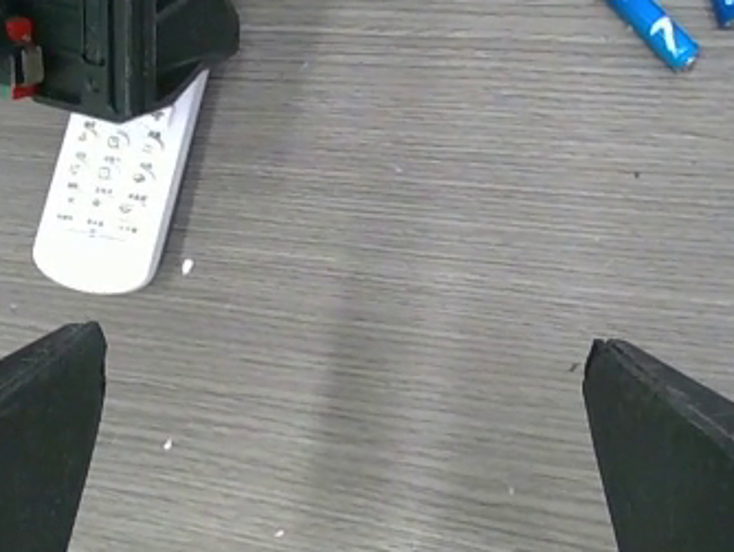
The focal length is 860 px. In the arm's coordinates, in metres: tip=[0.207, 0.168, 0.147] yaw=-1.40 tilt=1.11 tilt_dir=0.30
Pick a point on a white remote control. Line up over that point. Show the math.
White remote control: at (117, 179)
Spot straight below the gripper: (457, 394)
Offset right in the image ≈ -0.110 m
Offset up in the image ≈ 0.073 m
Image right, in the arm's axes = (cos(yaw), sin(yaw)) = (cos(-1.40), sin(-1.40)) = (0.170, -0.985)
Image up, in the arm's axes = (-sin(yaw), cos(yaw)) = (0.985, 0.170)
Move = offset right × image right + offset up × image up = -0.110 × (0.170, -0.985) + 0.073 × (0.985, 0.170) = (0.053, 0.121) m
New position = tip + move = (0.207, 0.168) + (0.053, 0.121) = (0.260, 0.289) m
Distance to move = √(0.053² + 0.121²) = 0.132 m
Lined up before the move (within 0.02 m)? 0.132 ≥ 0.02, so no
